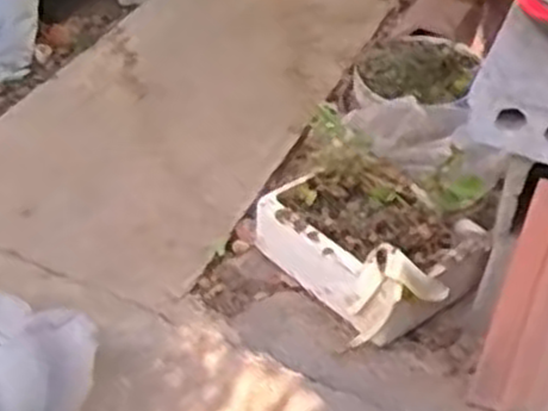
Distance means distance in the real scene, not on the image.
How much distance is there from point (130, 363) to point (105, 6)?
1103 millimetres

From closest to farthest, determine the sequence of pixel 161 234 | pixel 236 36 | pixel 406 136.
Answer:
pixel 161 234, pixel 406 136, pixel 236 36

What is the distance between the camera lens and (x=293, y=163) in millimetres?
1635

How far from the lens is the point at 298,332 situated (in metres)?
1.343

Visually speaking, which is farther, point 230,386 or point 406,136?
point 406,136

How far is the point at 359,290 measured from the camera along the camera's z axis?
4.235ft

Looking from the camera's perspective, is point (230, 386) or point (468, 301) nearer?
point (230, 386)

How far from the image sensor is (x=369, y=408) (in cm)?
122.4

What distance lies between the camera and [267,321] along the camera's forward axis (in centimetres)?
136.7

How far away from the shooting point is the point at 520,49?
113.0 cm

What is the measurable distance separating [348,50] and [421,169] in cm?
54.4

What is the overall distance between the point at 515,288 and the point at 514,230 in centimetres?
8.1

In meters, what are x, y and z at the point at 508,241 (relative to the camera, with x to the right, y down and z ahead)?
(0.328, 0.050, 1.231)

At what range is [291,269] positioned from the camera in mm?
1390

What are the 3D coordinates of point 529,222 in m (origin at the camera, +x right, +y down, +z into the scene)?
(0.342, 0.023, 1.179)

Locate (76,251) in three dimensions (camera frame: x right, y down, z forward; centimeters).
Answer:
(-32.6, 7.7, 141.3)

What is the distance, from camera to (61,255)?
1.402 m

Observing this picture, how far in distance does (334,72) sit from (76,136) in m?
0.584

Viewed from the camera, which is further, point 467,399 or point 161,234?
point 161,234

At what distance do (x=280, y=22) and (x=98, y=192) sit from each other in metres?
0.744

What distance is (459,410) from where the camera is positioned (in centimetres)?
126.7

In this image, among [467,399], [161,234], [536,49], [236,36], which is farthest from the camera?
[236,36]

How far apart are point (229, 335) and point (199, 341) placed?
0.168 ft
